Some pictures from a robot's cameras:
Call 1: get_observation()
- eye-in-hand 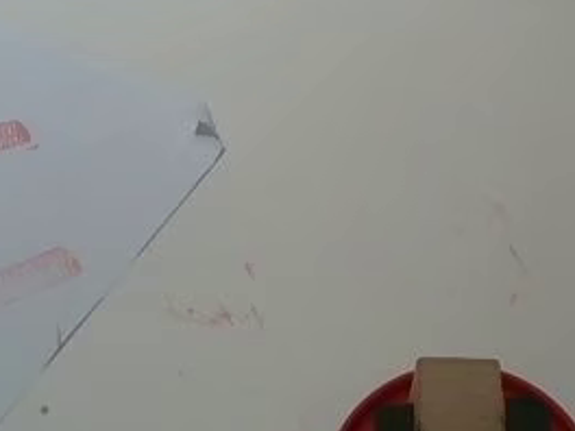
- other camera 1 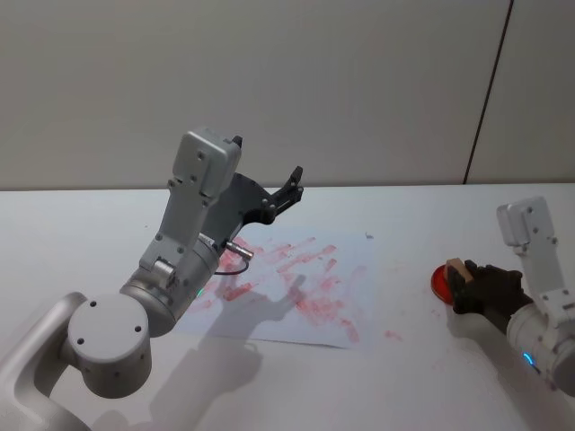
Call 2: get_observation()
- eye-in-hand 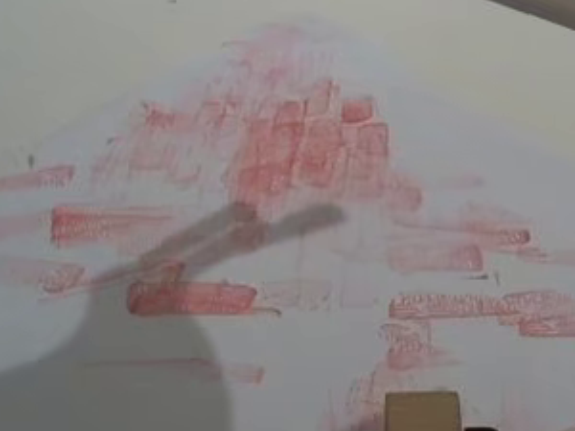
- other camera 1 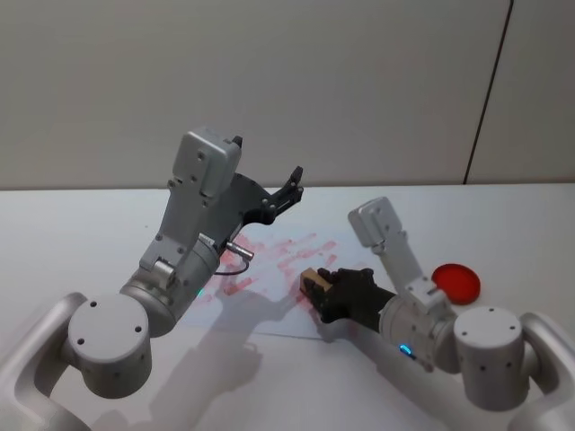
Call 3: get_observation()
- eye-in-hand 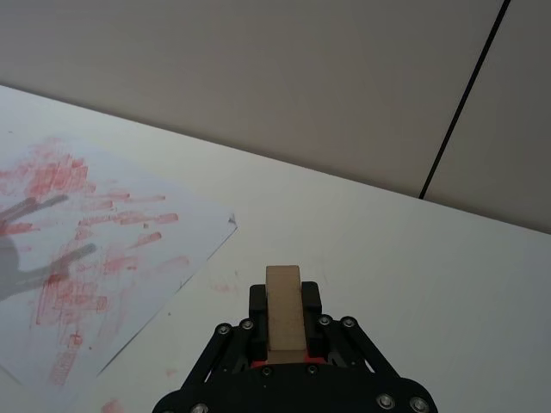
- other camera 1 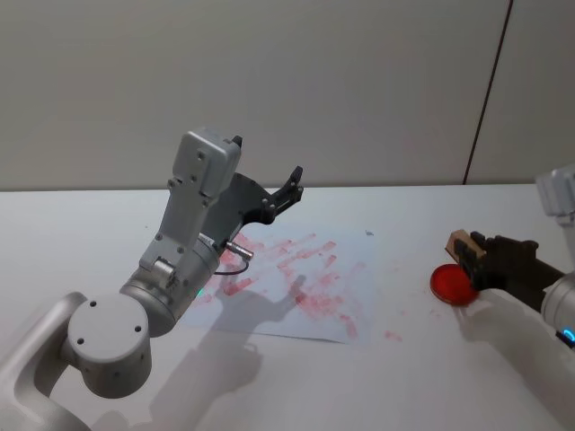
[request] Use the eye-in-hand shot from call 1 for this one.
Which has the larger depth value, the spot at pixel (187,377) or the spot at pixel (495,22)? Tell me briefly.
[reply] Looks like the spot at pixel (495,22).
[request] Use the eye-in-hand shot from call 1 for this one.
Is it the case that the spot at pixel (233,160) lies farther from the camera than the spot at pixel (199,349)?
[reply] Yep.
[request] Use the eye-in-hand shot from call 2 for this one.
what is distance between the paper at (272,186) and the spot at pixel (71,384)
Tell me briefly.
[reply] That's roughly 9.3 cm.
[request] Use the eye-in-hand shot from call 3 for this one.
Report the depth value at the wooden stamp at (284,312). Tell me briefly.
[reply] Its depth is about 15.7 cm.
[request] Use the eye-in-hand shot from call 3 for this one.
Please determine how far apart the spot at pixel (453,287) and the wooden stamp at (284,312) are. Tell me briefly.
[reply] Straight line: 19.6 cm.
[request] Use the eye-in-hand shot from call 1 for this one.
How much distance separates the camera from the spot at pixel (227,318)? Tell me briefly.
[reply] I'd say 24.0 cm.
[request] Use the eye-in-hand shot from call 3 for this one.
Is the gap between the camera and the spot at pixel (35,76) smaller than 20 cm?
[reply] Nope.
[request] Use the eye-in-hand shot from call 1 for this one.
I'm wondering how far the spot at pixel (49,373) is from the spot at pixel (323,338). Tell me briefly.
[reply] It's about 7.0 cm.
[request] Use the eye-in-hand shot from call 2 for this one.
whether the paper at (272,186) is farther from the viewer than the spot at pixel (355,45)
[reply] Nope.
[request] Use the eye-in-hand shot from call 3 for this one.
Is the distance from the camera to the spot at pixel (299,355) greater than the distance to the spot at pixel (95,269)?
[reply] Nope.
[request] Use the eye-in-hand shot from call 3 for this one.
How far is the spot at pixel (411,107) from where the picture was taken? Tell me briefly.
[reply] It's roughly 31.1 cm from the lens.
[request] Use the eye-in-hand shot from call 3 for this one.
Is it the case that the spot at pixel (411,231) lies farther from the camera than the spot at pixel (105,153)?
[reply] Nope.
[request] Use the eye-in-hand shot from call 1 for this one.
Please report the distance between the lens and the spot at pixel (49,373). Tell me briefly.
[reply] 23.3 cm, roughly.
